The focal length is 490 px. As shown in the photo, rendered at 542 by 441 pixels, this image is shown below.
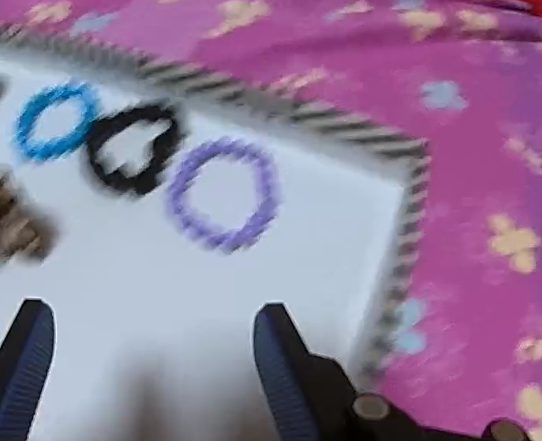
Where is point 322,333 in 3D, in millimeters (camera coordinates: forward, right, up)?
(225, 26, -53)

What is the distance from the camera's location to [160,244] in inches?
9.61

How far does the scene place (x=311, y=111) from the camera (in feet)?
0.882

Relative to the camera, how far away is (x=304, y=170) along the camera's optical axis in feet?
0.925

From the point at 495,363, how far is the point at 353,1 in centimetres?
33.2

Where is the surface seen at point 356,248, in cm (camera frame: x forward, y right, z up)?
(25.5, 4.6, -1.5)

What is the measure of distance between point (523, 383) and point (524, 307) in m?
0.045

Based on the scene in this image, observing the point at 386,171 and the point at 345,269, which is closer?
the point at 345,269

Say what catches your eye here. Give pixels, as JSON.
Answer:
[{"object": "bracelets", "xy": [222, 194]}]

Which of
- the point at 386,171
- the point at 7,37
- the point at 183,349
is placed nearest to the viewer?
the point at 183,349

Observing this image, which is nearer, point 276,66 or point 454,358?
point 454,358

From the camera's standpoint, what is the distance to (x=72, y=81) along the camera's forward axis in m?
0.309

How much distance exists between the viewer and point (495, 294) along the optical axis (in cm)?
24.9

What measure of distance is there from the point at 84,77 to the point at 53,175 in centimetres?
8.7

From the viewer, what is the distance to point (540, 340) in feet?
0.766

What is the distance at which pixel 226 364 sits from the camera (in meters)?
0.211

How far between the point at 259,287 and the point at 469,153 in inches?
7.09

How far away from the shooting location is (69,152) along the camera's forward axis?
0.273 meters
